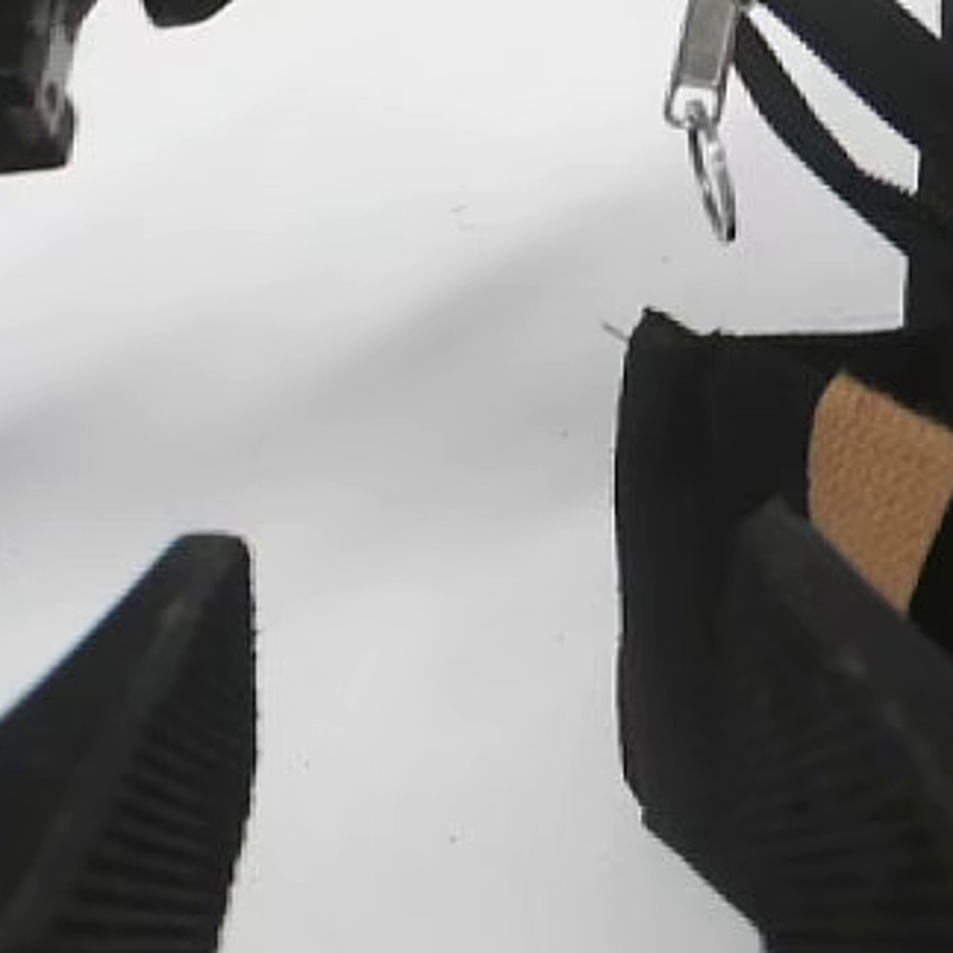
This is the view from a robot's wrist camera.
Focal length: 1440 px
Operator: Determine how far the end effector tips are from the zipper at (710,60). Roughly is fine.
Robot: ~15 cm
